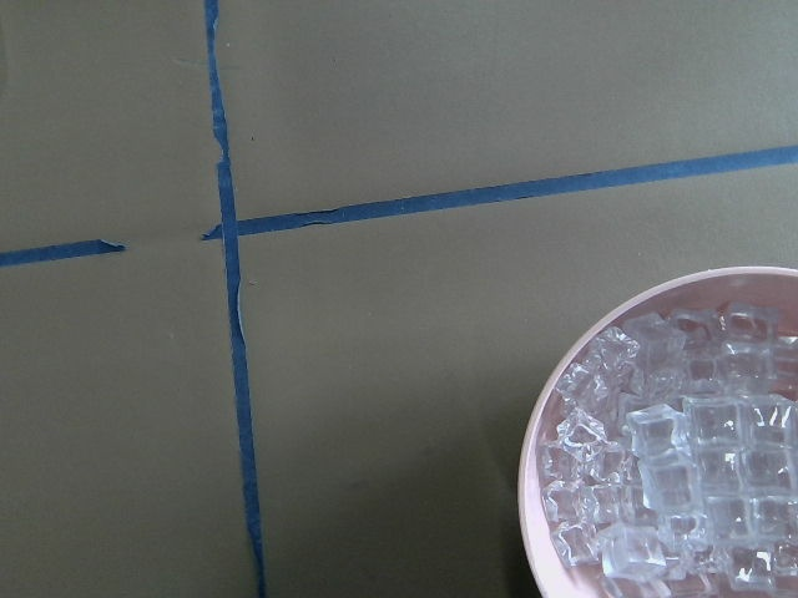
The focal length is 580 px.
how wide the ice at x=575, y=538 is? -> 2.0 centimetres
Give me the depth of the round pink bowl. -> 26.9 centimetres
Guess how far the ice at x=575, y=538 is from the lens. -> 30.0 centimetres
